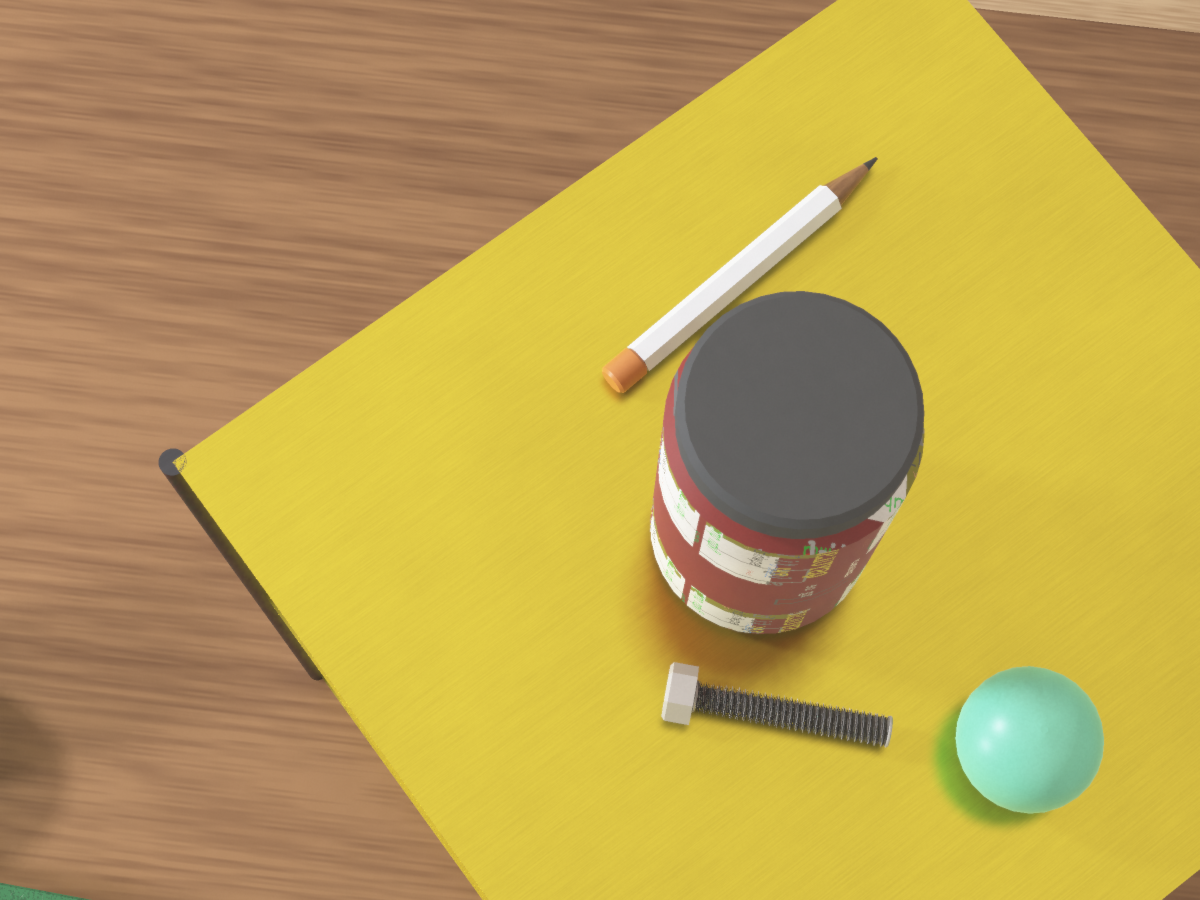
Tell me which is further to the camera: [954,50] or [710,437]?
[954,50]

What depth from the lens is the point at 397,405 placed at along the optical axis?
701mm

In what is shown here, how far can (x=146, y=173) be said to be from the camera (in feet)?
3.761

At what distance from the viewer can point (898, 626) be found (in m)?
0.684

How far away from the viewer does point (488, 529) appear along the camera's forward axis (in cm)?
69.1

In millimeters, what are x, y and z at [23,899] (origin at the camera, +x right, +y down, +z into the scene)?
(-265, 207, 1024)

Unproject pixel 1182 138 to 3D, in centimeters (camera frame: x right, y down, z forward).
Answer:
(30.3, -16.2, 115.6)

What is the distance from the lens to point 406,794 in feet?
3.465

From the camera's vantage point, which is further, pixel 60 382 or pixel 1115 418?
pixel 60 382

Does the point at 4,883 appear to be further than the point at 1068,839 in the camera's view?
Yes

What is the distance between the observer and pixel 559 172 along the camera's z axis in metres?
1.148

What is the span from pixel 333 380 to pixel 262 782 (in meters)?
0.412

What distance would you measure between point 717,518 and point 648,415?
13.5 centimetres

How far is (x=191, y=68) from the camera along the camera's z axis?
1162mm

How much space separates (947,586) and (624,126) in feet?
1.711

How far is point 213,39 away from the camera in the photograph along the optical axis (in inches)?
45.92

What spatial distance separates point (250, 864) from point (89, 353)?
0.270 meters
